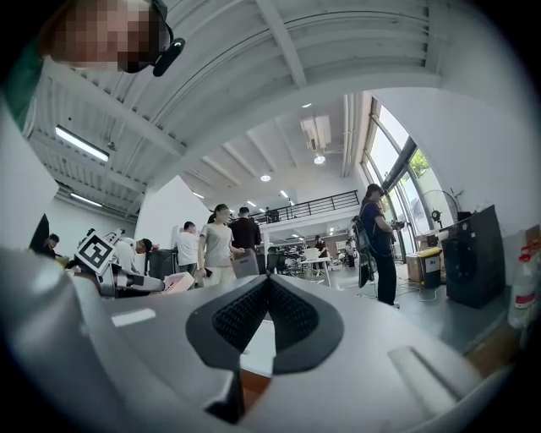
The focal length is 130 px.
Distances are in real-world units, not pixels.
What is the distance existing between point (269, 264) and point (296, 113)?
5.246 meters

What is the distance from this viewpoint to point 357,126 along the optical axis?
3.349 m

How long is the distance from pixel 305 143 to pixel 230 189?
5673 millimetres

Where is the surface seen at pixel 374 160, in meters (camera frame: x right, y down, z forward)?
(4.035, -1.975, 3.840)

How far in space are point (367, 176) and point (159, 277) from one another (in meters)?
7.420

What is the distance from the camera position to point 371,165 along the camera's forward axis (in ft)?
12.921

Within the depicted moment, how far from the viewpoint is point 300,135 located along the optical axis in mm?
5093

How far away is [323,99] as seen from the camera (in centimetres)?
109.4

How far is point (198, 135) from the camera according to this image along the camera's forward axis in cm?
159.2

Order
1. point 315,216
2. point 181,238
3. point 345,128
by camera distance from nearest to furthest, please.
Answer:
point 181,238
point 345,128
point 315,216

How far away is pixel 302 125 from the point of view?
13.118 ft

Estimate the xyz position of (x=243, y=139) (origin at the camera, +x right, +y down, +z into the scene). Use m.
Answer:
(-1.140, -3.326, 5.305)

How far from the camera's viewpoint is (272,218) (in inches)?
290.63

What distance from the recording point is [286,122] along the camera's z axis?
4489mm

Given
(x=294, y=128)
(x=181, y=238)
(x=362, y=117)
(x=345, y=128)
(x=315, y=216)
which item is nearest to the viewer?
(x=181, y=238)

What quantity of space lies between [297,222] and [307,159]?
3446 mm

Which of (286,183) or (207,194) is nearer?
(286,183)

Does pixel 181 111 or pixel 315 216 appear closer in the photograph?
pixel 181 111

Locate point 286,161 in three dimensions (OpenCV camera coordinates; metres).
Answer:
(1.000, -2.826, 6.754)

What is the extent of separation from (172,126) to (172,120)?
10.4cm

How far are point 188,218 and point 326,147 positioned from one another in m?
6.299

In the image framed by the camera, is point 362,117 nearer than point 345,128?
Yes

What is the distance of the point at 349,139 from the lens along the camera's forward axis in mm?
3967
